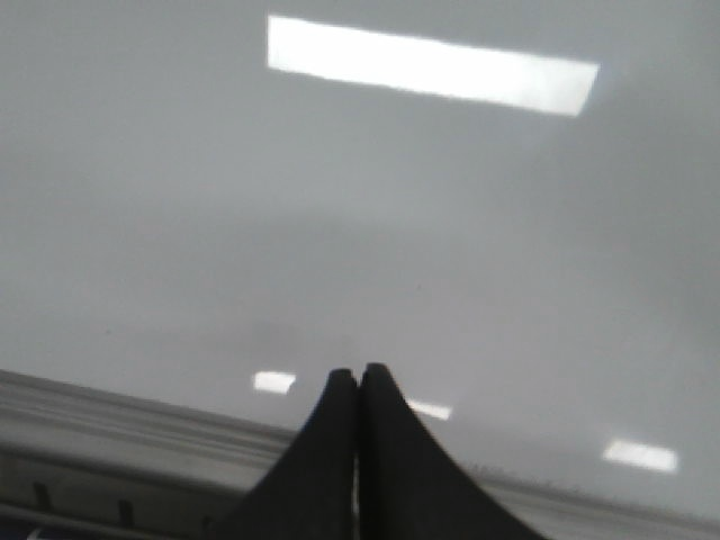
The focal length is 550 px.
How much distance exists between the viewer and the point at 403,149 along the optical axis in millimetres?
216

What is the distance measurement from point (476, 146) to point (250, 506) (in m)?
0.174

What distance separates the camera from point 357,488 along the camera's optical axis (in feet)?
0.329

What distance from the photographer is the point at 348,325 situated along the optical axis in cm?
23.6

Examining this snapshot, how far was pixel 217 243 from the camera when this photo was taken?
227 mm

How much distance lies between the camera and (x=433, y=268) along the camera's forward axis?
225 millimetres

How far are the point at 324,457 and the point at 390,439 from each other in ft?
0.036

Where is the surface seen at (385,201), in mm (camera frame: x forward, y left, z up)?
(221, -8, 23)

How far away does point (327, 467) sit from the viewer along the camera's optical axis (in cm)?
7.7

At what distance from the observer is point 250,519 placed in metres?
0.065

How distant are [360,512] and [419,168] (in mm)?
144

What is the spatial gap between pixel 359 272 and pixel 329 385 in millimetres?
128

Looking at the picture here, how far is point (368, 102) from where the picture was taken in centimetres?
21.4

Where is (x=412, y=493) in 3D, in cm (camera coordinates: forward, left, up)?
(7.1, -0.6, -3.0)

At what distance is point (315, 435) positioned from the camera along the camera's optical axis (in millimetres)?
85

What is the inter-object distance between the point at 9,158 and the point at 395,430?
0.208 meters

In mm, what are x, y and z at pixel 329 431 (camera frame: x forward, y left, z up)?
(86, 6, -27)
